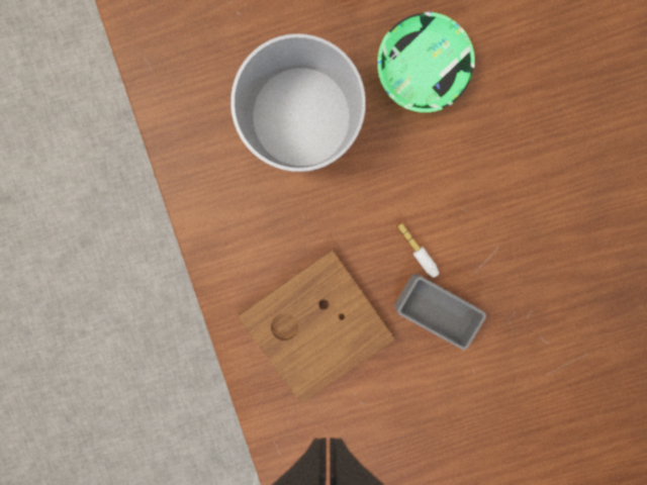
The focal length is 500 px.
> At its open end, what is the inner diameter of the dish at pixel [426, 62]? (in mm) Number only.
77
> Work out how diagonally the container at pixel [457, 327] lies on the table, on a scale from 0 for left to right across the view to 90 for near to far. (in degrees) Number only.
29
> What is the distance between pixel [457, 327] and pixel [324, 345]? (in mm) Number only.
124
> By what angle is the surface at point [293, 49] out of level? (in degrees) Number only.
87
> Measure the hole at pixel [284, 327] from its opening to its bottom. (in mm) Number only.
6
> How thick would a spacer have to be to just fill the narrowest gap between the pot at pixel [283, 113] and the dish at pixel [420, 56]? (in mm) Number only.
27
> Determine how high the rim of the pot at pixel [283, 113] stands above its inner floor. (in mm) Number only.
67
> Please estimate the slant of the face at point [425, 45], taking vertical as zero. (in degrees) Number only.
90
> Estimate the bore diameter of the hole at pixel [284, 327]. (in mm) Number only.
25
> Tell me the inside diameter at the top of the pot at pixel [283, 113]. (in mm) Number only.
96
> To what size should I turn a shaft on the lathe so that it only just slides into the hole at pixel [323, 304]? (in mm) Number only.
10
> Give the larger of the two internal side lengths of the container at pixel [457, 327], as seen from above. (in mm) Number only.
67
